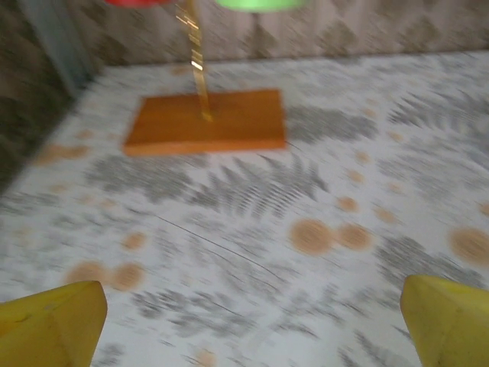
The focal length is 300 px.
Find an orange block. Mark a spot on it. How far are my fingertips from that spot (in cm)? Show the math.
Where the fingertips would meet: at (252, 293), depth ≈ 9.4 cm
Orange block: at (205, 122), depth ≈ 40.0 cm
Ahead = object depth - fingertip depth = 40.0 - 9.4 = 30.6 cm
Right of the fingertips ≈ -5.8 cm
Down from the fingertips ≈ -11.7 cm
Straight-line distance = sqrt(ahead^2 + right^2 + down^2) = sqrt(30.6^2 + (-5.8)^2 + (-11.7)^2) = 33.3 cm
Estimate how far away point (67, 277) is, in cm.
27.7
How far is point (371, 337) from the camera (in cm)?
22.5
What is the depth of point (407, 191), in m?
0.32
